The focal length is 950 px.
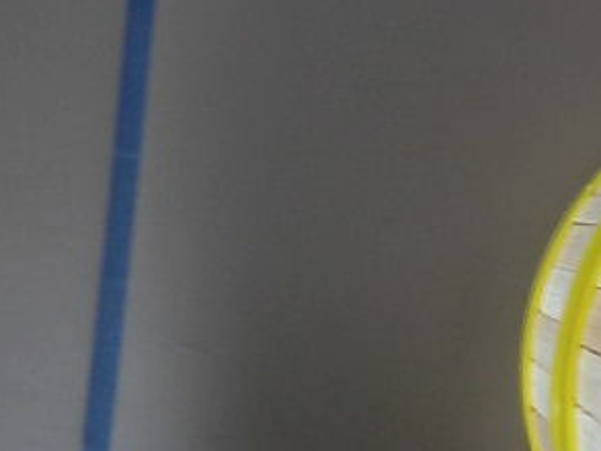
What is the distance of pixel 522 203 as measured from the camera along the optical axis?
378mm

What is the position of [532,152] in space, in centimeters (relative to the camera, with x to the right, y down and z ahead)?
(9.3, -3.0, 37.7)

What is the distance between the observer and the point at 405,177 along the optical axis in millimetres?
381

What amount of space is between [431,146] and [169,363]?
13.6 cm

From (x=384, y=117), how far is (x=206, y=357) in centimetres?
12.0

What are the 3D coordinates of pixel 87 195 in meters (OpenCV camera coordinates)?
(-0.082, -0.011, 0.388)

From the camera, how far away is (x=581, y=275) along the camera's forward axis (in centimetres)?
29.1

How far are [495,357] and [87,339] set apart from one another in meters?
0.163

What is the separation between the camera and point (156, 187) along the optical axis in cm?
38.7

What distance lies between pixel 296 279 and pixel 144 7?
0.120 meters

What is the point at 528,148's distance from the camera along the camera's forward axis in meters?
0.377

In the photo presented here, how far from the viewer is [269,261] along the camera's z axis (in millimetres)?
385

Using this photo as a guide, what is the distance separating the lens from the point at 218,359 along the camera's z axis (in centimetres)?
38.8

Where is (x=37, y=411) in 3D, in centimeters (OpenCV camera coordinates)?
(-10.3, 7.4, 39.2)

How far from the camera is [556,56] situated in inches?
14.77

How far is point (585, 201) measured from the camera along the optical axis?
0.348 m

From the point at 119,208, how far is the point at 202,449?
102mm
